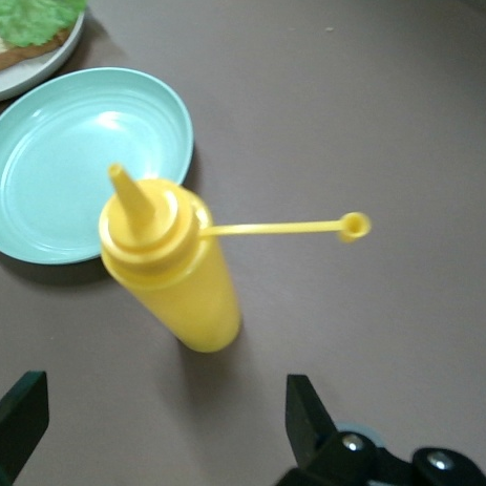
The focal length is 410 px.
in-hand camera vertical offset from the gripper axis to the ruffled green lettuce leaf at column 30, row 11: 26.4 cm up
the plate at column 40, row 187 ahead of fingertips along the gripper's pointing direction: 20.3 cm
lateral and vertical end effector move to the plate at column 40, row 187: 12.5 cm to the left and 7.9 cm up
fingertip centering move for the bottle at column 172, row 268: 0.1 cm to the right and 4.8 cm up
